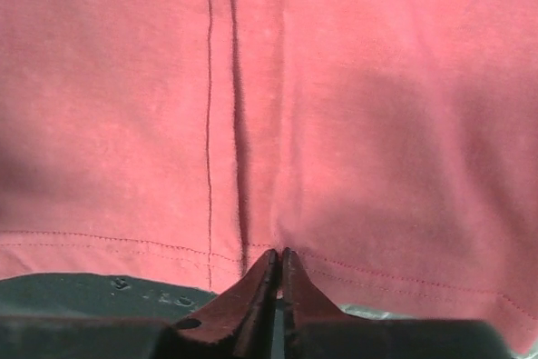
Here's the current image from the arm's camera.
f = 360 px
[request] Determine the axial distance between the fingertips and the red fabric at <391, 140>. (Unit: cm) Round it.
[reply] 2
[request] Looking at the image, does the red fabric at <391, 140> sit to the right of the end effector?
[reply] Yes
